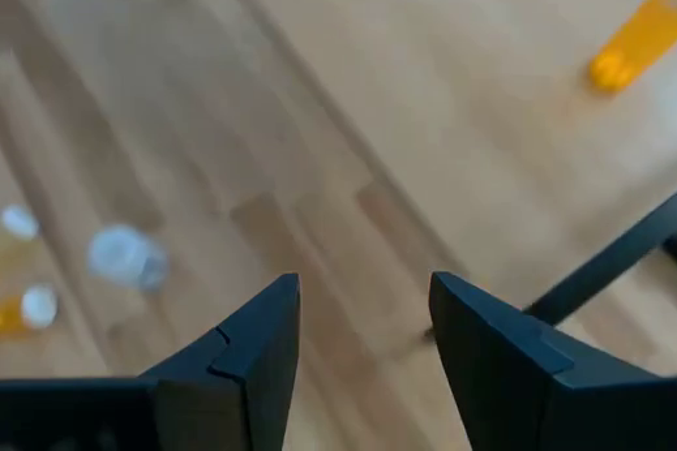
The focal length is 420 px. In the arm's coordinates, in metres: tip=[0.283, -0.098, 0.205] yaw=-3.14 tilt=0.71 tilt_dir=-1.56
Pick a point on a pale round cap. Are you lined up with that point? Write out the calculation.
Pale round cap: pixel (41, 296)
Where the gripper would land, going straight down: (349, 342)
Offset right in the image ~ -0.221 m
Offset up in the image ~ 0.027 m
Image right, in the arm's axes = (cos(yaw), sin(yaw)) = (cos(-3.14), sin(-3.14)) = (-1.000, -0.002)
Image up, in the arm's axes = (-sin(yaw), cos(yaw)) = (0.002, -1.000)
Move = offset right * image right + offset up * image up = -0.221 * (-1.000, -0.002) + 0.027 * (0.002, -1.000) = (0.221, -0.027) m
Goal = tip + move = (0.283, -0.098) + (0.221, -0.027) = (0.504, -0.125) m
Distance to move = sqrt(0.221**2 + (-0.027)**2) = 0.223 m
Lined up (within 0.02 m)? 0.223 >= 0.02, so no
